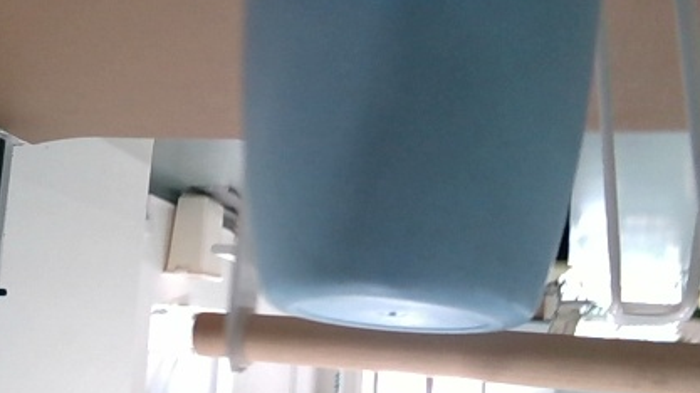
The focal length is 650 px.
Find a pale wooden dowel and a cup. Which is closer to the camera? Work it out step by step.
Pale wooden dowel: at (553, 360), depth ≈ 15.7 cm
Cup: at (420, 86), depth ≈ 11.5 cm
Depths: 11.5 < 15.7
Answer: cup
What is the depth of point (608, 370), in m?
0.15
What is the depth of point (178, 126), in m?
0.57
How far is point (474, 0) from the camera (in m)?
0.11
